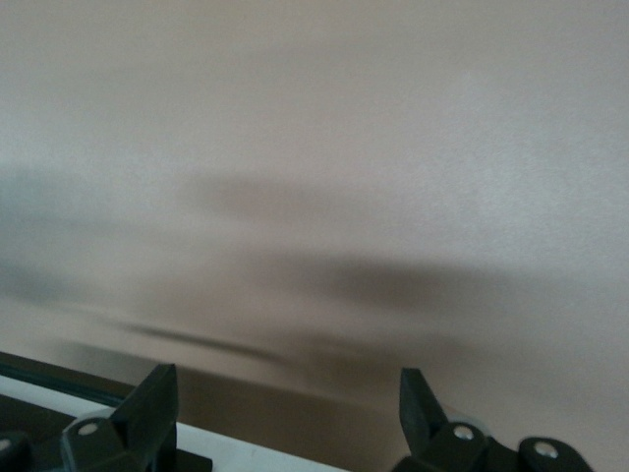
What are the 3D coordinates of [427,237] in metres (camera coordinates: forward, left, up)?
(0.278, -0.080, 0.000)

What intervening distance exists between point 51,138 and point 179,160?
17.5cm

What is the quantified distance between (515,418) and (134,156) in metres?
0.392

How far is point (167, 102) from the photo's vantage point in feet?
1.169

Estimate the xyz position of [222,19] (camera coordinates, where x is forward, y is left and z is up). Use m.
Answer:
(0.336, 0.084, 0.194)

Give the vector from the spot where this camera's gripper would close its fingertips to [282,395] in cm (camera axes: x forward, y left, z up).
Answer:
(15.5, 1.8, -7.3)

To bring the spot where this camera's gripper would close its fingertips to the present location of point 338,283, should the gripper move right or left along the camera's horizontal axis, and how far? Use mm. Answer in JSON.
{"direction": "right", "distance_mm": 28}

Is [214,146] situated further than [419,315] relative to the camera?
Yes

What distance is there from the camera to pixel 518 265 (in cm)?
25.8

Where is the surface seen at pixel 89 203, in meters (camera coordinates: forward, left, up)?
(0.391, 0.235, 0.036)

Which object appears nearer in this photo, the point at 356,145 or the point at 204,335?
the point at 356,145

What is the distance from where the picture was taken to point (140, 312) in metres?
0.369

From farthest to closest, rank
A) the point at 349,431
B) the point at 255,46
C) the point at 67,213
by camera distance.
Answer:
the point at 67,213 > the point at 255,46 > the point at 349,431

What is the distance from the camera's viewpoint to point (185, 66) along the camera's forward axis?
0.350m

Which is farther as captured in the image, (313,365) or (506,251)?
(313,365)

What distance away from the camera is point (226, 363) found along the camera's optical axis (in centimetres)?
33.7

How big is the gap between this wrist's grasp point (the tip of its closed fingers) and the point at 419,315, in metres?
0.145

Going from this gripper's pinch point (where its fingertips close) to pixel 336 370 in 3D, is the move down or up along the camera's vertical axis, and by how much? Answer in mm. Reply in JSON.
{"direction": "down", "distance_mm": 46}

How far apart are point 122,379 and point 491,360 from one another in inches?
13.45

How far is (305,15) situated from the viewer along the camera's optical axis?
1.014 feet

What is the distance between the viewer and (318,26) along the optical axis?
0.305 m

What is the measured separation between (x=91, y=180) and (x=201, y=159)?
0.137m

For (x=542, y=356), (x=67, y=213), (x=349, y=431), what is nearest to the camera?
(x=542, y=356)

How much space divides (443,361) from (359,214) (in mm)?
124

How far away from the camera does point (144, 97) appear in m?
0.365

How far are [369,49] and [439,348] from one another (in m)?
0.231

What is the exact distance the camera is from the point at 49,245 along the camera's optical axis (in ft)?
1.350
